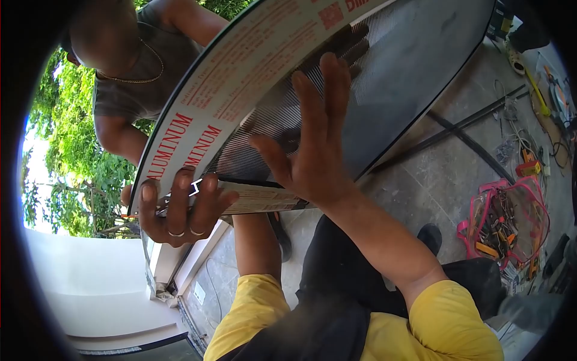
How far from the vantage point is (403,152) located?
611mm

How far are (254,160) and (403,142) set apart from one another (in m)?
0.615

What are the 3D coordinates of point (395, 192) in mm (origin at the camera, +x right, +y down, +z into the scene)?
(338, 34, 626)

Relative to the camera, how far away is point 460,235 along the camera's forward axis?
1.550 ft

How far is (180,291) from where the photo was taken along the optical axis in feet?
3.805

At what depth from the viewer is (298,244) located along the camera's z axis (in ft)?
2.544

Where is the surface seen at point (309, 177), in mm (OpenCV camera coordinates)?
(5, -6, 177)

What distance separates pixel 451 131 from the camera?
0.521m

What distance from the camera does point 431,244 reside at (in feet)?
1.693

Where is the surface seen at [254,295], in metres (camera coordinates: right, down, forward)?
(-0.083, 0.184, 0.256)

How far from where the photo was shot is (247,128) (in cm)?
15.8

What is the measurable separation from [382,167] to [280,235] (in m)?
0.500

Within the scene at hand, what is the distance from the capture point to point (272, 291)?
0.289 metres

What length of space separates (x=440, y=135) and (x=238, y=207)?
0.714 metres

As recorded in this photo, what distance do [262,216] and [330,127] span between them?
230 mm

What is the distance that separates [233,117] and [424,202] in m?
0.671

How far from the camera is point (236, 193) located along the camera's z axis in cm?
17.7
